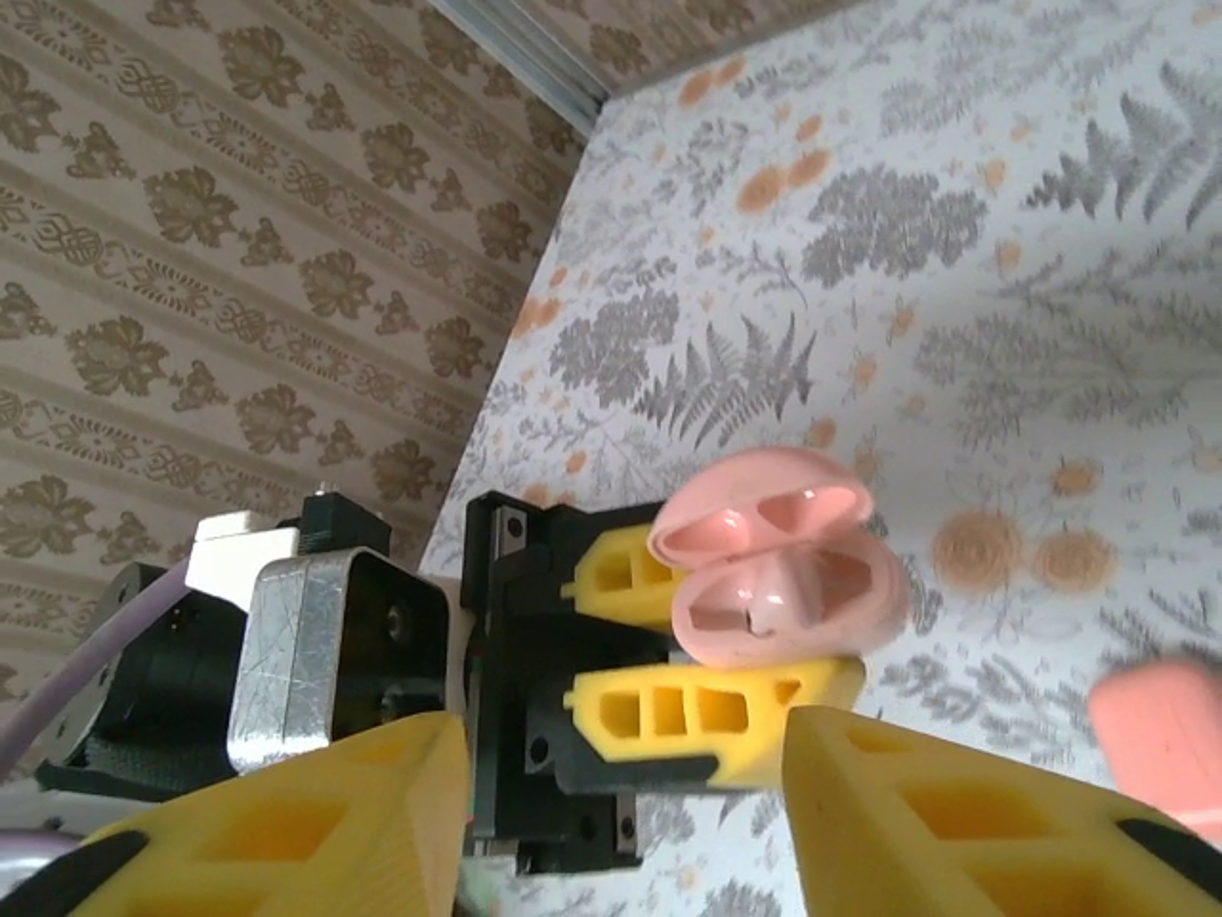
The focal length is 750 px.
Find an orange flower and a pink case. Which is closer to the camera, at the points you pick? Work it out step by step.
Orange flower: pixel (760, 190), depth ≈ 56.2 cm
Pink case: pixel (791, 583), depth ≈ 14.0 cm
Depths: 14.0 < 56.2
Answer: pink case
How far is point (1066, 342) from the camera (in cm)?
35.8
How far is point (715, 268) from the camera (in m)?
0.565
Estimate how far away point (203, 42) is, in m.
0.621
